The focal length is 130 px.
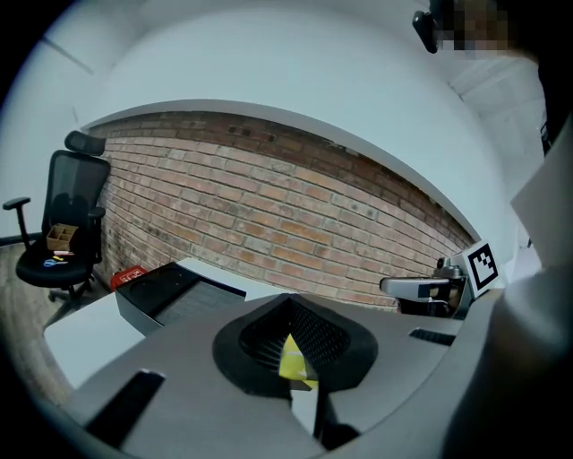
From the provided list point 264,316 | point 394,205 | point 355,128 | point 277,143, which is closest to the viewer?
point 264,316

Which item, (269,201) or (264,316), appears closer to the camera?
(264,316)

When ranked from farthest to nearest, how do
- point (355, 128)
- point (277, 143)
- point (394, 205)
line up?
point (394, 205), point (277, 143), point (355, 128)

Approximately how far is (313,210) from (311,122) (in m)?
0.346

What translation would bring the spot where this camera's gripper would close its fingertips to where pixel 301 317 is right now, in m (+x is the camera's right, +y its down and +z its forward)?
(0.001, 0.007, -0.028)

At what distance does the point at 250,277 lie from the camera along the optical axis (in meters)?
0.572

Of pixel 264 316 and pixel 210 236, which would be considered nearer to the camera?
pixel 264 316

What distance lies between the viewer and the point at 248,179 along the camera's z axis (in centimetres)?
54.0

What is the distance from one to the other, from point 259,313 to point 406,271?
0.892m

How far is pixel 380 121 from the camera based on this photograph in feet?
1.304

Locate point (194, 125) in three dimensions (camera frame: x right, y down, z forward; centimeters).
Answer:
(-46.9, -52.5, 50.1)

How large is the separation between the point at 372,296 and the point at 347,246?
0.332 metres

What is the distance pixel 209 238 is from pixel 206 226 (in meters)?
0.054

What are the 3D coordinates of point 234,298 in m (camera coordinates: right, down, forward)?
(-0.144, 0.186, 0.326)

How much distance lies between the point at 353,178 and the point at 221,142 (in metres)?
0.620

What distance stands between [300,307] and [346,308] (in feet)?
0.100

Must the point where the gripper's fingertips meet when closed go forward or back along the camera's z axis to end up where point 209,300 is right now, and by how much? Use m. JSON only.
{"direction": "forward", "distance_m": 0.168}

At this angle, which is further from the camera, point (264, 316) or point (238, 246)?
point (238, 246)

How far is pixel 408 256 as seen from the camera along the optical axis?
0.599 metres

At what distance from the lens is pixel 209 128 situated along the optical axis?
508mm

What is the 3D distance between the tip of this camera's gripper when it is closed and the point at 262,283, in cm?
51.0

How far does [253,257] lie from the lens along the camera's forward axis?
56.6cm

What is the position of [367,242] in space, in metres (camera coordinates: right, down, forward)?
(0.375, 0.064, 0.581)

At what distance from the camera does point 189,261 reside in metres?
0.515

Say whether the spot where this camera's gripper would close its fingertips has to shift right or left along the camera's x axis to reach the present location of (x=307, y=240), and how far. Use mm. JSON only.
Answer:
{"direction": "right", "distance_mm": 76}

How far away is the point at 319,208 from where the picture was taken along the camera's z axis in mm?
561

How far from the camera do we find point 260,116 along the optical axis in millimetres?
462
